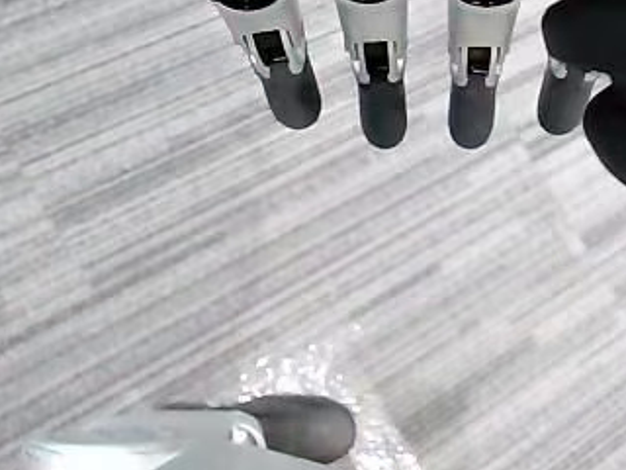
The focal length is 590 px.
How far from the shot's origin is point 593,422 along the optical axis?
53.9cm

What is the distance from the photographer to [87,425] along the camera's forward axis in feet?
1.741

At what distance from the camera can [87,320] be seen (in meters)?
0.550

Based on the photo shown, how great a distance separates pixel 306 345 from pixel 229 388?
74 mm

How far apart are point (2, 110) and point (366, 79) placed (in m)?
0.497

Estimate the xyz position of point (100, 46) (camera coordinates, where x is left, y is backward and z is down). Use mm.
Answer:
(181, -602, -166)

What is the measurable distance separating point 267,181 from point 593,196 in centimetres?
33.7

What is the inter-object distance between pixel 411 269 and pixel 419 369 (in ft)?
0.316

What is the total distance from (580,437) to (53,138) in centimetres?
55.6

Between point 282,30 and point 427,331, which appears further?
point 427,331

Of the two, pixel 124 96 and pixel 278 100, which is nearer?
pixel 278 100

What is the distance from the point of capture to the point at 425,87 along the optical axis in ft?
1.995

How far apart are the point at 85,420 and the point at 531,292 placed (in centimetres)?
41.4

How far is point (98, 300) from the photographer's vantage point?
55.4 cm

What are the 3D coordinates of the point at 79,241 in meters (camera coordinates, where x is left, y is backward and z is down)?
(0.193, -0.565, 0.008)

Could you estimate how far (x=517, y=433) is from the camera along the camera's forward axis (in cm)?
53.4

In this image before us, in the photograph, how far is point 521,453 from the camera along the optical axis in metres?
0.531

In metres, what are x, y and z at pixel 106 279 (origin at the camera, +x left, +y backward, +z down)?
(0.171, -0.558, 0.040)

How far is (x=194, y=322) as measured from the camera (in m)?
0.549

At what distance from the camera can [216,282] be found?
55.7cm

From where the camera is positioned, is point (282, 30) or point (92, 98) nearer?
point (282, 30)
